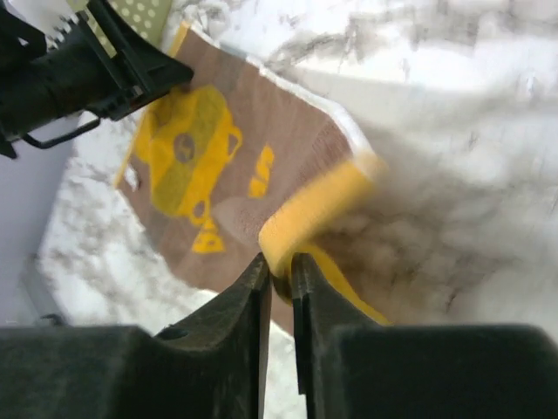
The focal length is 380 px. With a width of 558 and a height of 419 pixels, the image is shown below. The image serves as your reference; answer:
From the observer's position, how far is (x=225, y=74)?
1.385 ft

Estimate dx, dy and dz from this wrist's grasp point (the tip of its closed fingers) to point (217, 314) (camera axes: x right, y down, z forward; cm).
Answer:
(-1.6, 0.4, -6.4)

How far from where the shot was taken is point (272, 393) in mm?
319

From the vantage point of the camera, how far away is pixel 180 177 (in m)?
0.45

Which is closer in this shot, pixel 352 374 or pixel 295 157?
pixel 352 374

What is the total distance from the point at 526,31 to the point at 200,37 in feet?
1.18

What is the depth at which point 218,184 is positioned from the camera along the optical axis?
405 millimetres

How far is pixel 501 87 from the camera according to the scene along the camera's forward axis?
0.756 ft

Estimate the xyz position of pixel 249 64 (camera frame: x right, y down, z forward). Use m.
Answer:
(-0.030, -0.151, 0.396)

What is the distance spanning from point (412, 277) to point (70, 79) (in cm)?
34.2

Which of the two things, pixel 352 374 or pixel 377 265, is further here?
pixel 377 265

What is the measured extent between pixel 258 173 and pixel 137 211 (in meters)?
0.23

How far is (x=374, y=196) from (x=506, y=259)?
9.9 cm

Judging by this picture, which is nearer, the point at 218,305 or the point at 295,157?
the point at 218,305

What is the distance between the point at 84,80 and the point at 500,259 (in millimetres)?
380

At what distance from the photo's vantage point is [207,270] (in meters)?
0.40

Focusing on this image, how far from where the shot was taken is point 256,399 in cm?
9.7

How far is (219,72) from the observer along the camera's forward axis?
431mm

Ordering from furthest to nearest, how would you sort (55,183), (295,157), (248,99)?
1. (55,183)
2. (248,99)
3. (295,157)

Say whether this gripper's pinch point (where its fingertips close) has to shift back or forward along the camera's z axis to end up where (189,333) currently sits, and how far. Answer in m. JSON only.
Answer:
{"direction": "back", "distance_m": 0.076}

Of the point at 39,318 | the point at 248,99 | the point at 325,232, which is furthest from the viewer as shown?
the point at 39,318

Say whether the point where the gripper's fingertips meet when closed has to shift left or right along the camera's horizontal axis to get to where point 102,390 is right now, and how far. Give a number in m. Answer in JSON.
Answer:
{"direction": "left", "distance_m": 0.016}

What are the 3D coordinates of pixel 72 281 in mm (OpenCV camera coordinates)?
(-328, 115, 617)

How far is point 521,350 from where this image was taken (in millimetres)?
31

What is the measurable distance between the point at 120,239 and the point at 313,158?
0.34 m

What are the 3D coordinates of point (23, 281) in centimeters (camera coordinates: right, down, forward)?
(-49.8, 14.1, 75.9)

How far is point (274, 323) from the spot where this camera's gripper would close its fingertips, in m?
0.20
